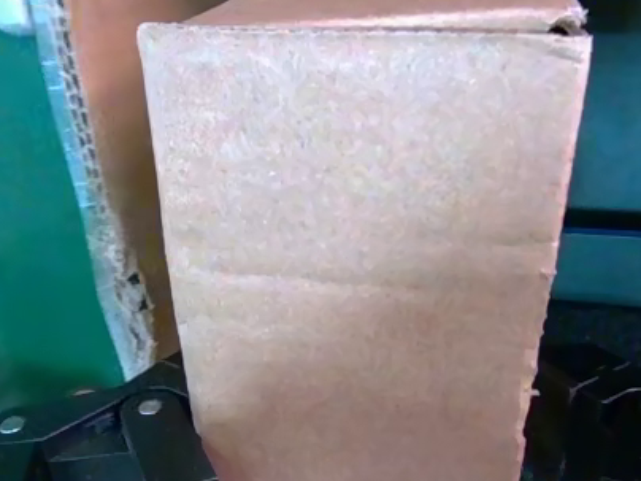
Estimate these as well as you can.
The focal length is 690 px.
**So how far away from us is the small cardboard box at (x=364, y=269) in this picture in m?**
Along the camera's viewing axis, the small cardboard box at (x=364, y=269) is 0.101 m out.

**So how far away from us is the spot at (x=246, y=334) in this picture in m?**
Along the camera's viewing axis, the spot at (x=246, y=334) is 0.108 m out.

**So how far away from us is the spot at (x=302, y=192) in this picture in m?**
Along the camera's viewing axis, the spot at (x=302, y=192) is 0.097 m out.

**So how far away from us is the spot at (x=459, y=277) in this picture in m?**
Along the camera's viewing axis, the spot at (x=459, y=277) is 0.100 m out.

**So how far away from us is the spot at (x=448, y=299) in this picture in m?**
Along the camera's viewing axis, the spot at (x=448, y=299) is 0.101 m out.

